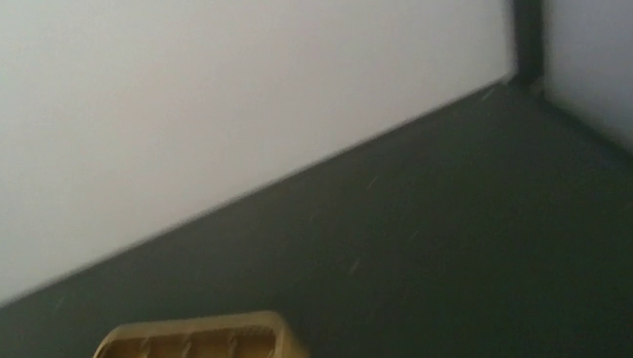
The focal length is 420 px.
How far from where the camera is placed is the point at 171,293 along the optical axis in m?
0.449

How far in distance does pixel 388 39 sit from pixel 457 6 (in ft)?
0.276

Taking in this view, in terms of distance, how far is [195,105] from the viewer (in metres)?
0.482

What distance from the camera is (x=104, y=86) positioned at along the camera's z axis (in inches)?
17.38

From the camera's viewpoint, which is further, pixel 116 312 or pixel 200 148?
pixel 200 148

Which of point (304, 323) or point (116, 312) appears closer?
point (304, 323)

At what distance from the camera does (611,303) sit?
308 millimetres

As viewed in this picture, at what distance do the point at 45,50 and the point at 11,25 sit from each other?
3.6cm

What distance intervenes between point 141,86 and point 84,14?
0.091 meters

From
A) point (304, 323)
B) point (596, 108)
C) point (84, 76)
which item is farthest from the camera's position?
point (596, 108)

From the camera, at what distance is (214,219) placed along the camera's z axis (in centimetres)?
51.5

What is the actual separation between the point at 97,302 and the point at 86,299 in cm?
2.2

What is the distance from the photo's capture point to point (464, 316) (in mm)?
333

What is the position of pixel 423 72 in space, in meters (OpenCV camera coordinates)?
(0.130, -0.131, 0.529)

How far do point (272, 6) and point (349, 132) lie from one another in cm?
19.0

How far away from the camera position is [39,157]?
47.1 centimetres

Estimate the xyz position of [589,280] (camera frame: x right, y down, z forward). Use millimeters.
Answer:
(196, 73, 323)

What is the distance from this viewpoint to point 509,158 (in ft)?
1.407

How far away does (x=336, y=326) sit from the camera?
0.360 m

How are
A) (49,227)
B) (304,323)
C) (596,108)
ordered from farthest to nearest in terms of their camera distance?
(49,227)
(596,108)
(304,323)

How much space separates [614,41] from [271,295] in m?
0.412

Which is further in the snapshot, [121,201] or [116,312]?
[121,201]

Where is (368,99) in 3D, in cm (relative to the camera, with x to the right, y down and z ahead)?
(6.4, -9.9, 53.3)
